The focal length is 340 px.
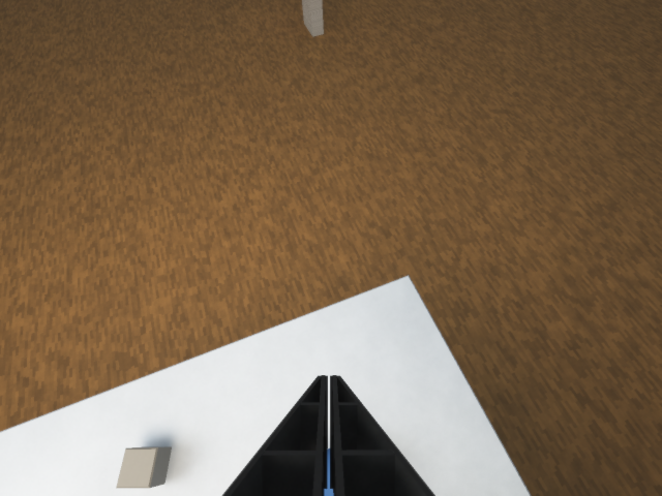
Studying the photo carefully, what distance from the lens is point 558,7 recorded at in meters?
2.089

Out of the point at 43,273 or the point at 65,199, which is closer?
the point at 43,273

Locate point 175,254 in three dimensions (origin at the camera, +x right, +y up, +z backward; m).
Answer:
(-0.611, -0.026, -1.322)

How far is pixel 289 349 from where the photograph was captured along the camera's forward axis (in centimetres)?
41.7

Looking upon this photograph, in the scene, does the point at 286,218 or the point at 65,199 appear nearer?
the point at 286,218

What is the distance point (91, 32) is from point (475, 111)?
2.386 meters

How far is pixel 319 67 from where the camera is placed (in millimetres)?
1877

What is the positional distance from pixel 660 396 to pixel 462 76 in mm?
1593

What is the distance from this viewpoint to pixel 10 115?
177.0 cm

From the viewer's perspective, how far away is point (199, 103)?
1.762 metres

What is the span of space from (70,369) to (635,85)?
2.775 meters

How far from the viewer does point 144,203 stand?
4.767 ft

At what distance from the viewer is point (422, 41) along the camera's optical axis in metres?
1.962

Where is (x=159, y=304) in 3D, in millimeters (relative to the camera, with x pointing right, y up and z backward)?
(-622, -205, -1223)

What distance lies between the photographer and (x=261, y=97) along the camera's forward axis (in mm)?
1768

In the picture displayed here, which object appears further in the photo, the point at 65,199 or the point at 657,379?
the point at 65,199

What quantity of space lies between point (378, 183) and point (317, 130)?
432 millimetres
